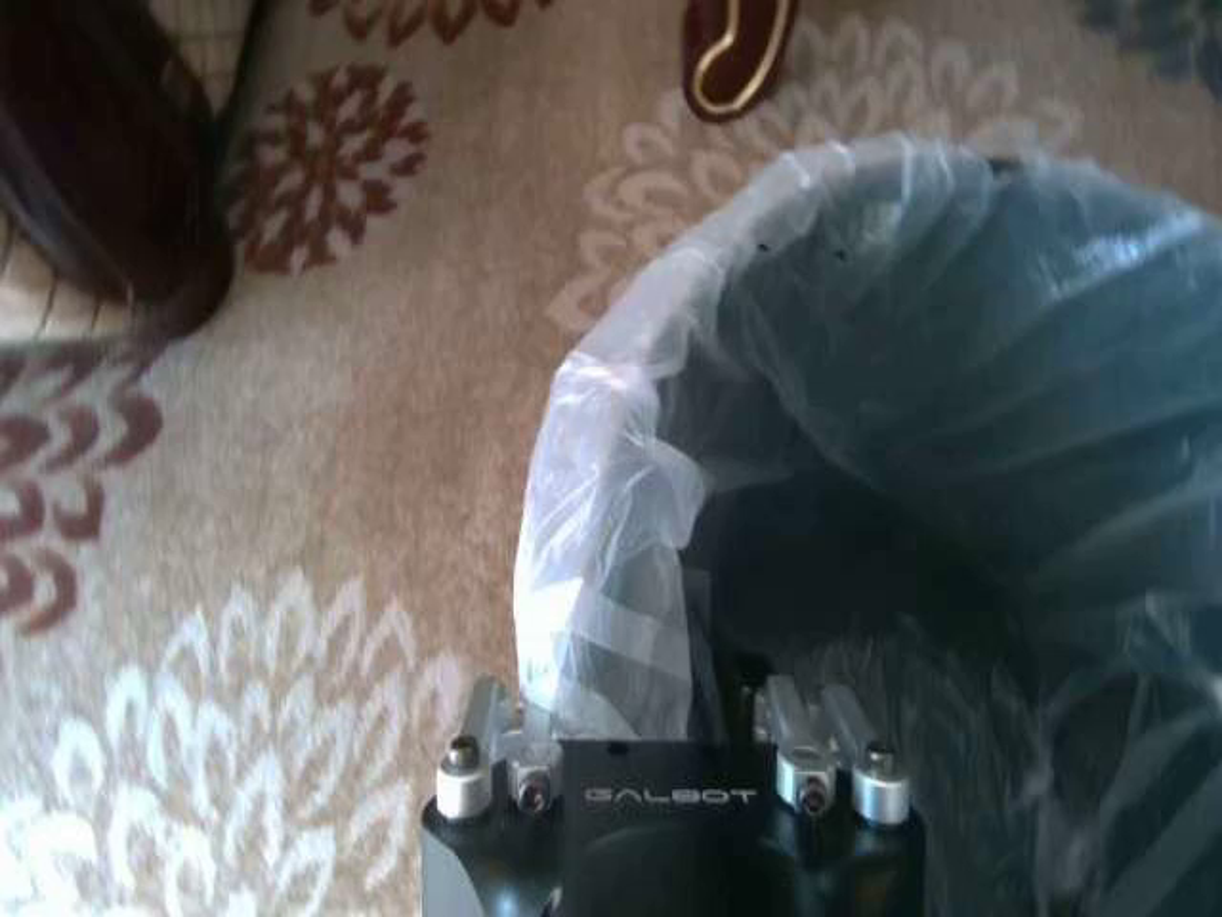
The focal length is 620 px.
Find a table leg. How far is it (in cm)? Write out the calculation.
Location: (736, 50)
Edge pixels: (682, 61), (781, 61)
Size in pixels = 781 - 682 = 99 px
True size ~ 8.8 cm
Depth = focal length * true size / size in pixels = 620 * 8.8 / 99 = 55.1 cm
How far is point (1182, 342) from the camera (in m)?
0.210
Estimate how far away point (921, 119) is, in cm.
52.6
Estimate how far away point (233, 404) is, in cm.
54.1
